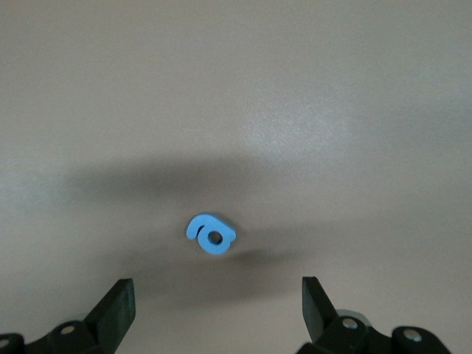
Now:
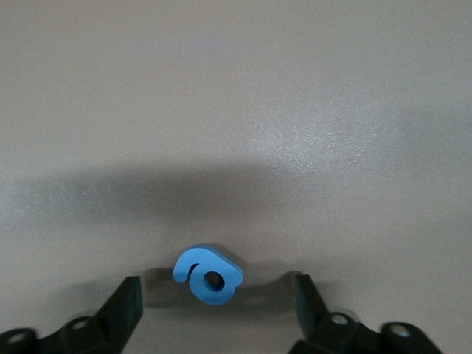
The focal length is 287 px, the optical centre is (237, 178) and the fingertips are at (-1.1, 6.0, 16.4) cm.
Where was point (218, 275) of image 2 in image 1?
[218, 233]
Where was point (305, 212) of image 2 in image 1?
[281, 189]
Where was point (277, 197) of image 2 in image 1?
[260, 179]
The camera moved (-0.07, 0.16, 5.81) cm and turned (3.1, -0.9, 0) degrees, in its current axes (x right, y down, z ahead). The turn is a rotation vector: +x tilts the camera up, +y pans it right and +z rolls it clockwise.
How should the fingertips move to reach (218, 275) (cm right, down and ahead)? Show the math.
Match in image 1: (218, 233)
Lens distortion: small
Without the rotation = (218, 233) rotated by (-3.1, 0.9, 0) degrees = (222, 249)
Parallax in y = 249 - 275 = -26 px
Pixels from centre = 249 - 178 = 71 px
Depth = (focal length * move down - pixels from centre * move ahead) / parallax = (287 * 0.16 - 71 * 5.81) / (-26) = (45.92 - 412.51) / (-26) = -366.59 / (-26) = 14.1 cm
Right of the camera = (x - centre x) * depth / focal length = (218 - 237) * 14.1 / 287 = -0.9 cm
Down from the camera = (y - centre y) * depth / focal length = (275 - 178) * 14.1 / 287 = 4.8 cm
Offset = (right, down, depth) - fingertips = (-0.9, 4.8, 14.1) - (-1.1, 6.0, 16.4) = (0.2, -1.2, -2.3) cm
Is that point where the fingertips would close? maybe
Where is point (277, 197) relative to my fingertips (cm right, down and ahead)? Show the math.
Match in image 1: (260, 179)
Lens distortion: small
Without the rotation = (260, 179) rotated by (-3.1, 0.9, 0) degrees = (265, 195)
Parallax in x = 265 - 277 = -12 px
Pixels from centre = 265 - 237 = 28 px
Depth = (focal length * move right - pixels from centre * move ahead) / parallax = (287 * (-0.07) - 28 * 5.81) / (-12) = (-20.09 - 162.68) / (-12) = -182.77 / (-12) = 15.2 cm
Right of the camera = (x - centre x) * depth / focal length = (277 - 237) * 15.2 / 287 = 2.1 cm
Down from the camera = (y - centre y) * depth / focal length = (197 - 178) * 15.2 / 287 = 1.0 cm
Offset = (right, down, depth) - fingertips = (2.1, 1.0, 15.2) - (-1.1, 6.0, 16.4) = (3.2, -5.0, -1.2) cm
Is that point where the fingertips would close? no
